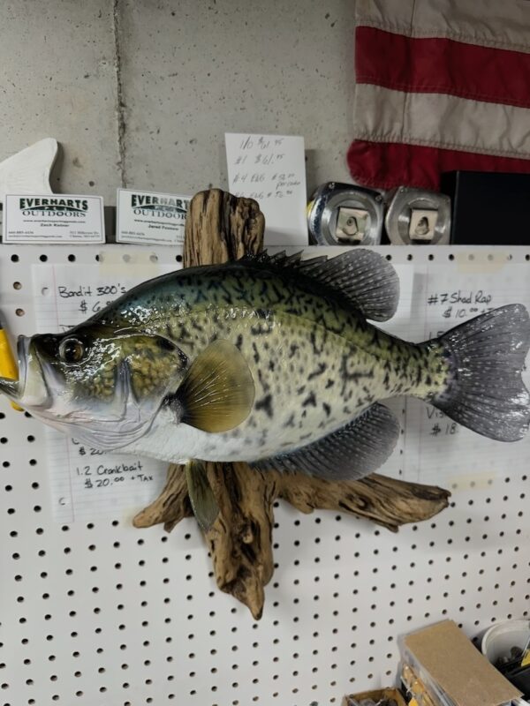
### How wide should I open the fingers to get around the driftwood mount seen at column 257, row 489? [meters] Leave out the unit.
0.288

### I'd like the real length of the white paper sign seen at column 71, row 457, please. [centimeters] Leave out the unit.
24.2

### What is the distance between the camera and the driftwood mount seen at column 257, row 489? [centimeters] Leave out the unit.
64.3

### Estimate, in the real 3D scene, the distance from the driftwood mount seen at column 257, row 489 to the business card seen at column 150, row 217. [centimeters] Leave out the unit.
27.2

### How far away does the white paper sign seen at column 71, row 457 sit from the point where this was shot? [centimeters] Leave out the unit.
67.6

